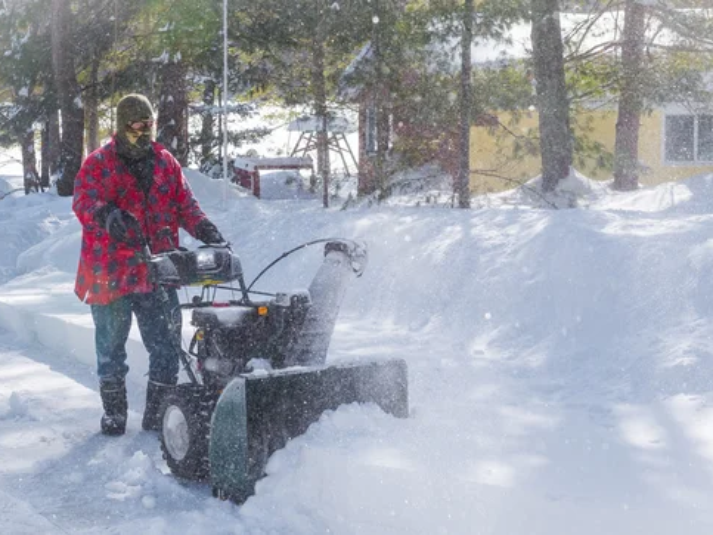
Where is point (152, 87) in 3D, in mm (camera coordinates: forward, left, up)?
(24209, 4430, 3901)

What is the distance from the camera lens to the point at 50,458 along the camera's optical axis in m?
5.85

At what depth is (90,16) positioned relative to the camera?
24233 millimetres

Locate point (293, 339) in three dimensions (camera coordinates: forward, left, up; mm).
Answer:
(5334, 305, -344)

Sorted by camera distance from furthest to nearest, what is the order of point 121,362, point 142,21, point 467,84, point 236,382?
point 142,21 > point 467,84 > point 121,362 > point 236,382

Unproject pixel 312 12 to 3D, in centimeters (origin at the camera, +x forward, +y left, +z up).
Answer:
(1734, 69, 398)

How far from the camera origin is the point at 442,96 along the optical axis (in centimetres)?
1517

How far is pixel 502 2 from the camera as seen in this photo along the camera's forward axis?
1473 cm

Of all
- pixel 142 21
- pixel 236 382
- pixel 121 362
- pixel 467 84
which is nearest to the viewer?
pixel 236 382

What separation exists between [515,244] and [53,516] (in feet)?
19.2

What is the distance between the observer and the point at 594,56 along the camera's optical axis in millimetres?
19086

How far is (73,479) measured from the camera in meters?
5.41

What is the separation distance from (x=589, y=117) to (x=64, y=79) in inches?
448

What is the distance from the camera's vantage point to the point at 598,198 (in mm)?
18913

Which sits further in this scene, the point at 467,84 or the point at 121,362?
the point at 467,84

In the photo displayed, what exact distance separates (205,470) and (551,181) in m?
11.9

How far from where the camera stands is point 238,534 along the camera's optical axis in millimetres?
4451

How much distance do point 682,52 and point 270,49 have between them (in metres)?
7.02

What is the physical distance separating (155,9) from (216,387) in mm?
16731

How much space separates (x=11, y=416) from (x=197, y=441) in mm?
2129

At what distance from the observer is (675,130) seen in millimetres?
25512

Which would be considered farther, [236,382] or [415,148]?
[415,148]
